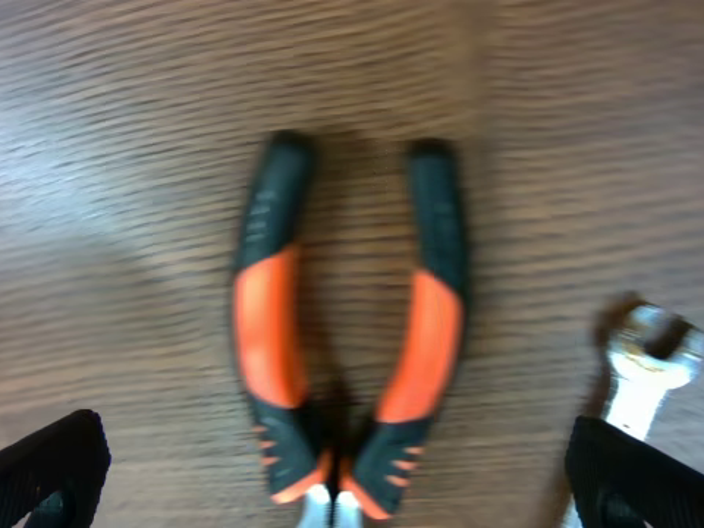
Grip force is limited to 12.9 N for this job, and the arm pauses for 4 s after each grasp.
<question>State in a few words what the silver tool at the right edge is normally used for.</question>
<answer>Turning nuts and bolts</answer>
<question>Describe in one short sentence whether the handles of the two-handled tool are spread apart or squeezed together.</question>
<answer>The handles are spread apart.</answer>
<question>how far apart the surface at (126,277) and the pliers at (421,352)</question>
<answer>~7.9 cm</answer>
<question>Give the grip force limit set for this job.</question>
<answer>12.9 N</answer>
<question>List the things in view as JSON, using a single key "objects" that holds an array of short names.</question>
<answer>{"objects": ["pliers", "wrench", "wooden surface", "gripper fingers"]}</answer>
